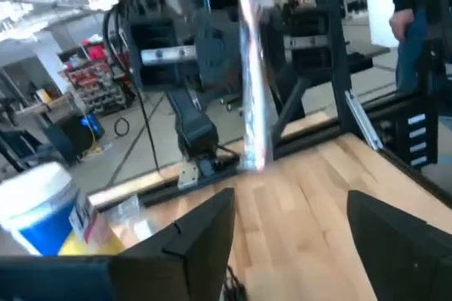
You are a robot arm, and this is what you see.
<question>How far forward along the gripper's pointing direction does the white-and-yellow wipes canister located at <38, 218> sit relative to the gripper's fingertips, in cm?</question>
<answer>about 23.0 cm</answer>
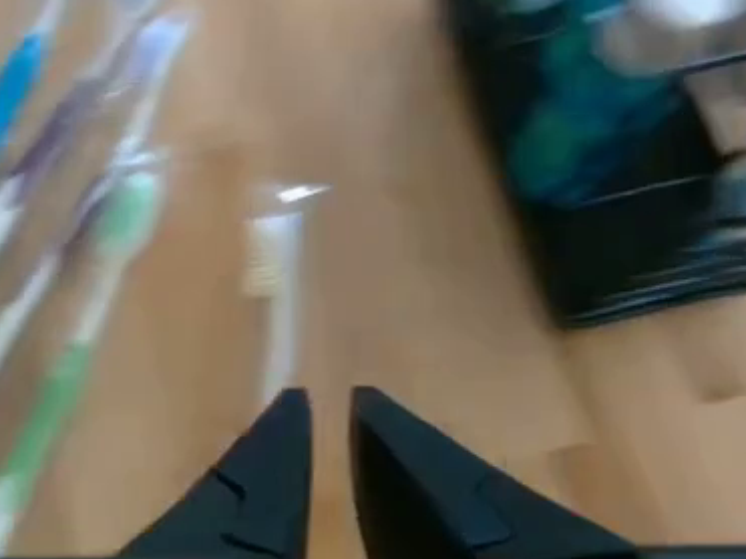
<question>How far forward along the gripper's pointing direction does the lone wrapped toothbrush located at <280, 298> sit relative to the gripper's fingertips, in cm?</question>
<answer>about 13.0 cm</answer>
